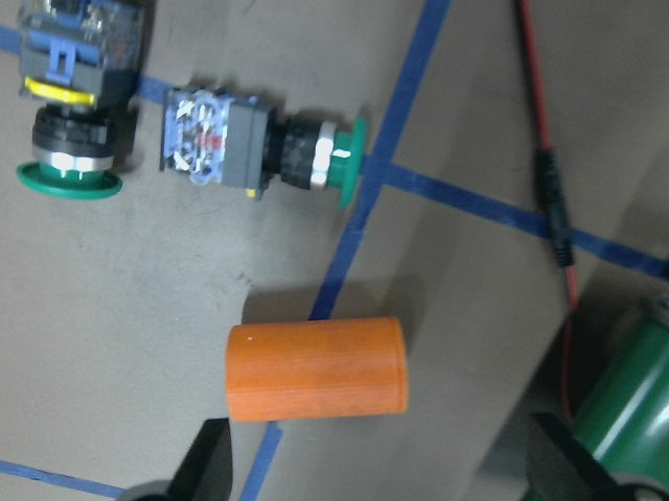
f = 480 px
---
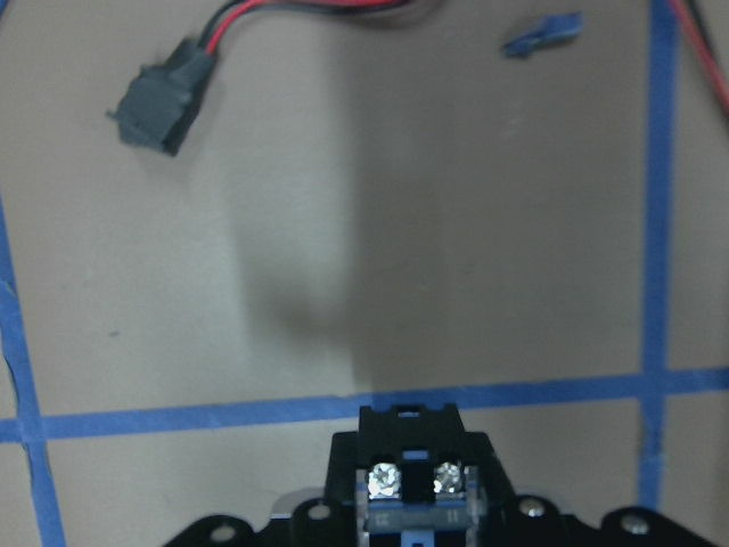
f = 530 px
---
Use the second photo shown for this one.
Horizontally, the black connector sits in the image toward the left.
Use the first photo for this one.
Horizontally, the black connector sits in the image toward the right.
